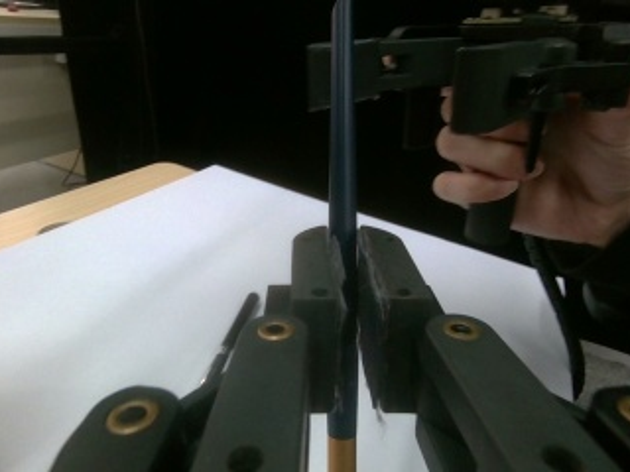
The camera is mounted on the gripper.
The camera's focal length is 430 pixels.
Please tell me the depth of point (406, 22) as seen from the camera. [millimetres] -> 1063 millimetres
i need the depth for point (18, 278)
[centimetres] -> 35.5 centimetres
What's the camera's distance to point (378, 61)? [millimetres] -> 178 millimetres
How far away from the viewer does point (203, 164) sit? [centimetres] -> 149.5 centimetres
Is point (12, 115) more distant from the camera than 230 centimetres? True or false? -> False
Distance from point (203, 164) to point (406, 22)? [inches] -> 31.7 inches
